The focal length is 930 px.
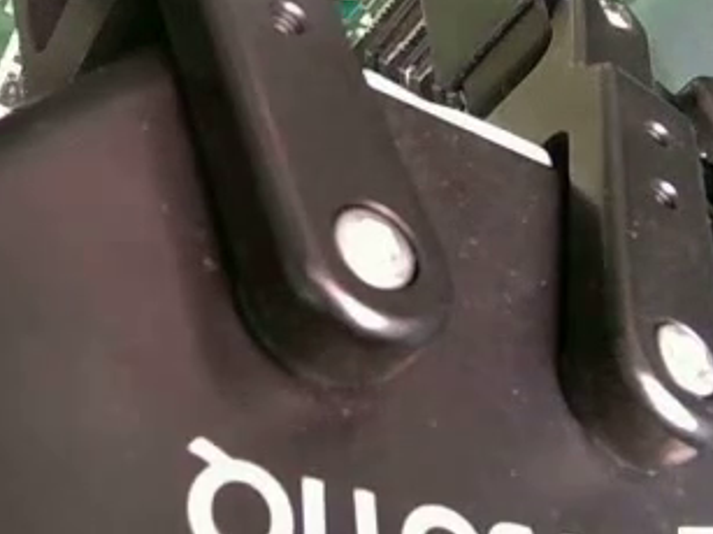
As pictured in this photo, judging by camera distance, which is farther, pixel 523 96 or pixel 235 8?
pixel 523 96

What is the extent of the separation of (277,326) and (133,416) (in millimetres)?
13

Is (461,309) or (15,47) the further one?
(15,47)

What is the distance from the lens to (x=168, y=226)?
0.073 metres

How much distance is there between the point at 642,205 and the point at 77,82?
0.190ft

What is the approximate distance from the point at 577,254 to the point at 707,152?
0.140ft

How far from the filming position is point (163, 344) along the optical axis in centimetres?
6.7

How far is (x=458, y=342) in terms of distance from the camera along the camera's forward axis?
3.20 inches

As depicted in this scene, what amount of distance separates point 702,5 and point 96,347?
173 mm

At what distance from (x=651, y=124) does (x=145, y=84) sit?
0.201 feet

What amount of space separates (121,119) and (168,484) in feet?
0.106

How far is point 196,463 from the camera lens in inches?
2.47

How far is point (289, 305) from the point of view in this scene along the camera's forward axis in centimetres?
6.7

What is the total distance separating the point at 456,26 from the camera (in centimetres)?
15.2

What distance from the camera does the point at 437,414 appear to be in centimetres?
7.6

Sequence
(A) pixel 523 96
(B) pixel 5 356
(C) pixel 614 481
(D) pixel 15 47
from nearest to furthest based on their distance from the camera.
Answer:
(B) pixel 5 356 < (C) pixel 614 481 < (A) pixel 523 96 < (D) pixel 15 47

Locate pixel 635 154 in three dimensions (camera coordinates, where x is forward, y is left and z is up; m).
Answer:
(0.103, -0.031, 0.013)

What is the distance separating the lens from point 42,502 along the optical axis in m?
0.056

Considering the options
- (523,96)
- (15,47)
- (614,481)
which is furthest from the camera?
(15,47)

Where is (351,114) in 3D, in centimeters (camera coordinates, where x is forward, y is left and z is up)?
(8.0, 0.0, 1.3)

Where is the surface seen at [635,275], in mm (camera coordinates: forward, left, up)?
(88, -26, -1)

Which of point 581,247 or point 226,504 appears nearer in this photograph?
point 226,504

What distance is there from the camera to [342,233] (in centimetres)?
7.0
